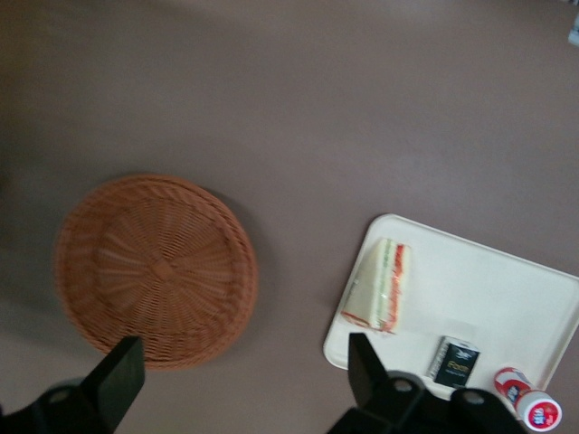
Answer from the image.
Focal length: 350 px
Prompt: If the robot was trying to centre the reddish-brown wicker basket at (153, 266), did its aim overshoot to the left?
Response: no

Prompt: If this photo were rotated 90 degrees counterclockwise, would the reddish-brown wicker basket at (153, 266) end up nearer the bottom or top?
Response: bottom

